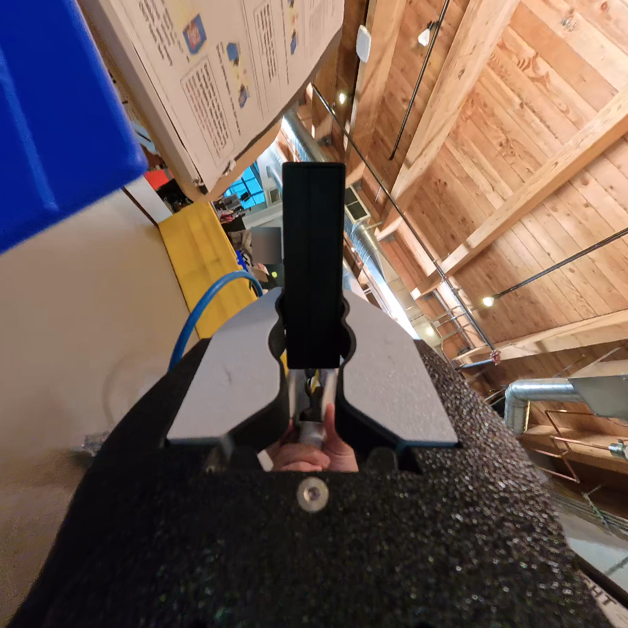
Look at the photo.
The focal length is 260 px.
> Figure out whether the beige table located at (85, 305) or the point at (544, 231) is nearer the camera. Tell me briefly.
The beige table located at (85, 305), by the look of it.
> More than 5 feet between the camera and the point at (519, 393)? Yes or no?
yes
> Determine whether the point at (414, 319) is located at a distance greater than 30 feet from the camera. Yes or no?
no
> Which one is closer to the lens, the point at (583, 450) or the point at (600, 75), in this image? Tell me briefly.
It looks like the point at (600, 75) is nearer.
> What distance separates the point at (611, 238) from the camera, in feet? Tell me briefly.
Looks like 6.6 feet.
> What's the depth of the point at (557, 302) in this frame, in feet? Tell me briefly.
Close to 8.8 feet.
